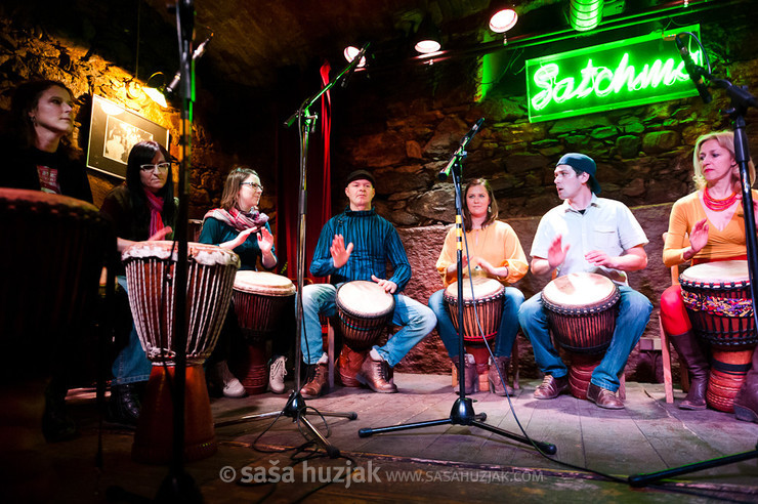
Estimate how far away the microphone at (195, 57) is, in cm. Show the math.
Edges: (212, 34), (167, 92)
Actual span across the view: about 30.0 cm
Span in the image = sqrt((212 - 167)^2 + (92 - 34)^2) = 73 px
Focal length: about 440 px
Distance = focal length * actual span / span in the image = 440 * 30.0 / 73 = 180.8 cm
